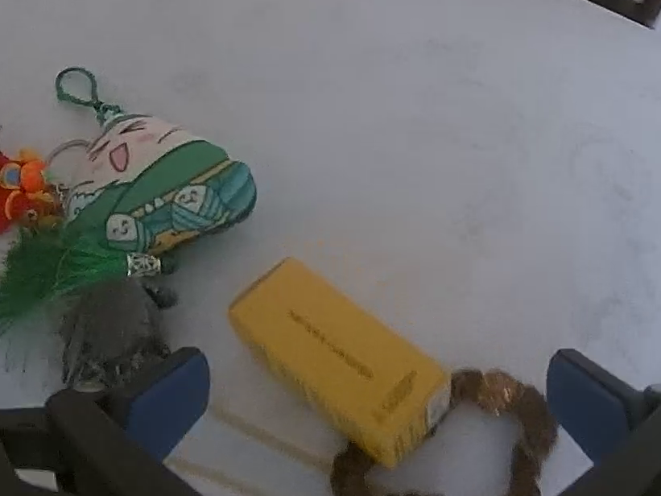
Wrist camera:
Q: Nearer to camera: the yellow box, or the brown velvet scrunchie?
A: The yellow box.
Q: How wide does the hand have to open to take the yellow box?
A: About 3.3 centimetres.
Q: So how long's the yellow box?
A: About 7.4 centimetres.
